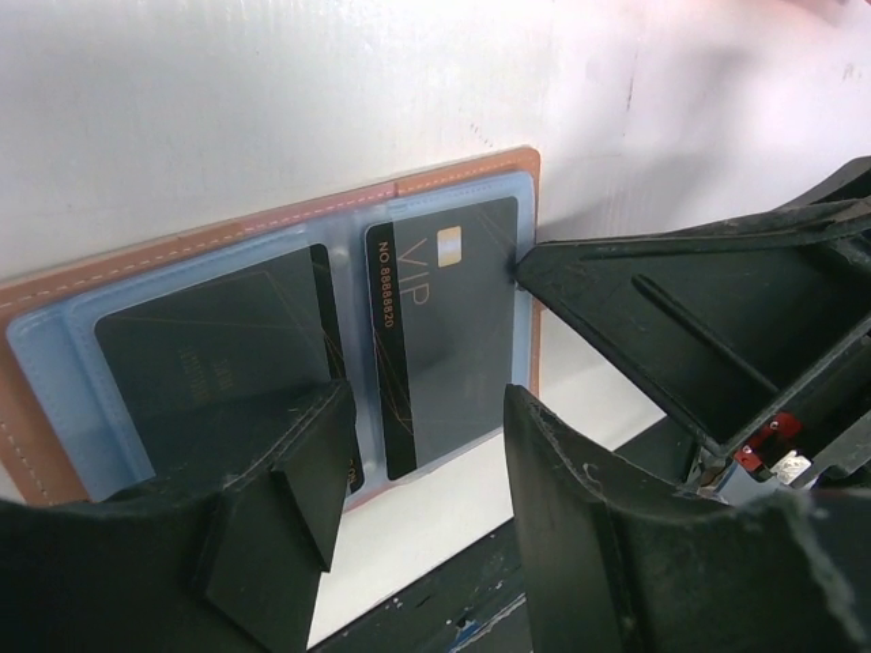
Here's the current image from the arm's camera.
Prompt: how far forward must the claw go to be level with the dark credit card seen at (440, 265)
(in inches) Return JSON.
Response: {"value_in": 1.4}

